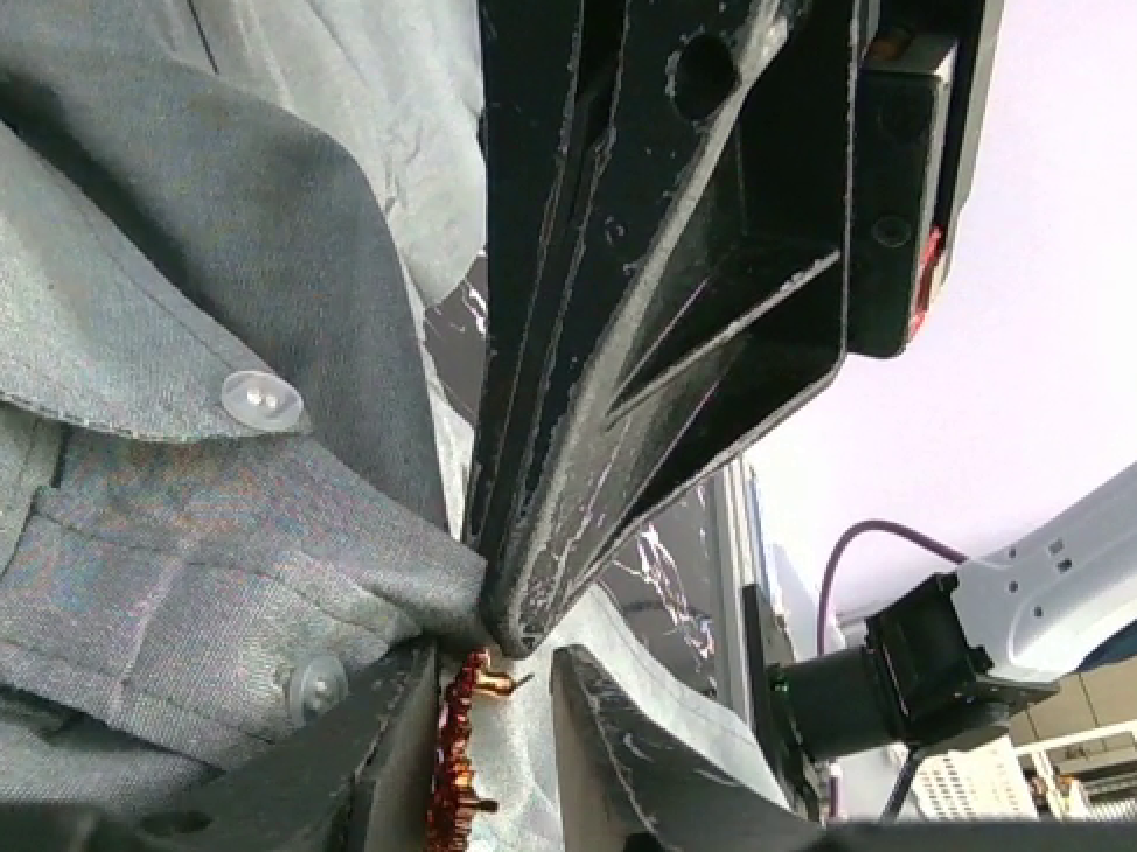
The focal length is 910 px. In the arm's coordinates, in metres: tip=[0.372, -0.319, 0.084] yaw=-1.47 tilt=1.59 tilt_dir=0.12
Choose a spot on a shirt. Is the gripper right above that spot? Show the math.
Shirt: pixel (113, 442)
Where the gripper would land: (491, 668)
Error right in the picture ≈ -0.062 m
Error up in the picture ≈ 0.008 m
Picture right, in the arm's axes = (cos(yaw), sin(yaw)) = (cos(-1.47), sin(-1.47)) = (0.101, -0.995)
Picture up, in the arm's axes = (-sin(yaw), cos(yaw)) = (0.995, 0.101)
Move = error right × picture right + error up × picture up = -0.062 × (0.101, -0.995) + 0.008 × (0.995, 0.101) = (0.002, 0.062) m
New position = tip + move = (0.372, -0.319) + (0.002, 0.062) = (0.374, -0.257) m
Distance to move = √(0.002² + 0.062²) = 0.062 m
Lined up (within 0.02 m)? 0.062 ≥ 0.02, so no
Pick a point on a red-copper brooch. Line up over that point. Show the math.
Red-copper brooch: pixel (456, 804)
Where the gripper would land: (491, 668)
Error right in the picture ≈ -0.001 m
Error up in the picture ≈ -0.024 m
Picture right, in the arm's axes = (cos(yaw), sin(yaw)) = (cos(-1.47), sin(-1.47)) = (0.101, -0.995)
Picture up, in the arm's axes = (-sin(yaw), cos(yaw)) = (0.995, 0.101)
Move = error right × picture right + error up × picture up = -0.001 × (0.101, -0.995) + (-0.024) × (0.995, 0.101) = (-0.024, -0.001) m
New position = tip + move = (0.372, -0.319) + (-0.024, -0.001) = (0.348, -0.320) m
Distance to move = √((-0.024)² + (-0.001)²) = 0.024 m
Lined up before the move (within 0.02 m)? 0.024 ≥ 0.02, so no
